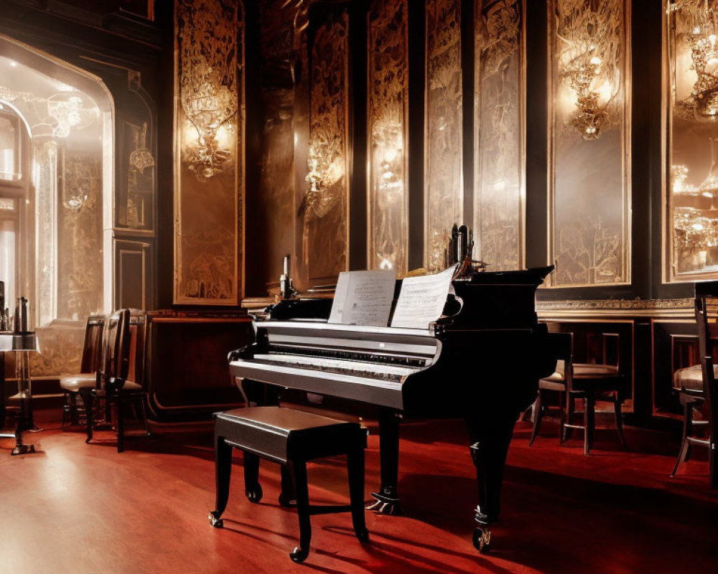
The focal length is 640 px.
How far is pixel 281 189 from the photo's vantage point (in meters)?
7.87

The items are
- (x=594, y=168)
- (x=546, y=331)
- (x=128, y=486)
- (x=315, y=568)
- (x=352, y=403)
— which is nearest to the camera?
(x=315, y=568)

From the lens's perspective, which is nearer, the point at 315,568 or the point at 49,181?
the point at 315,568

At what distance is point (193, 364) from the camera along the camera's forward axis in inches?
272

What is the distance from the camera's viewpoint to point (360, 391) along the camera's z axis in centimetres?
297

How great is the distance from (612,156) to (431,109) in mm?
2169

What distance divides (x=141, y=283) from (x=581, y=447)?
187 inches

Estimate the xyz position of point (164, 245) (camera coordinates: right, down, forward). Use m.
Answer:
(-2.14, -0.46, 7.08)

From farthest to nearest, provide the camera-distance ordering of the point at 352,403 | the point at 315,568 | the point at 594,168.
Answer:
the point at 352,403 > the point at 594,168 > the point at 315,568

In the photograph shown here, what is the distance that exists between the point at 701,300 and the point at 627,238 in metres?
1.50

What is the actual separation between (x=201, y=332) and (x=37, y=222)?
110 inches

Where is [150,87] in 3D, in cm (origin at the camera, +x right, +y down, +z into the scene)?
(-230, -220, 706)

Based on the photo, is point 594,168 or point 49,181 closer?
point 594,168

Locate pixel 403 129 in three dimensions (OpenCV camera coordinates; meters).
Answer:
(0.48, -1.72, 7.00)

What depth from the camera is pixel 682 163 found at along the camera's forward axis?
479 centimetres

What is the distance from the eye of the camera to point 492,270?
607cm

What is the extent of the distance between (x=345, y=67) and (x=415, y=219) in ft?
6.98

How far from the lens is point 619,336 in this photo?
205 inches

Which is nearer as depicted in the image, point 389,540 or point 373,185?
point 389,540

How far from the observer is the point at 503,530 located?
3.00 m

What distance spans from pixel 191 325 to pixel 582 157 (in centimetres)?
427

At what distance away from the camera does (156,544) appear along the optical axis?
2.82 m

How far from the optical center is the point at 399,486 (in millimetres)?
3797
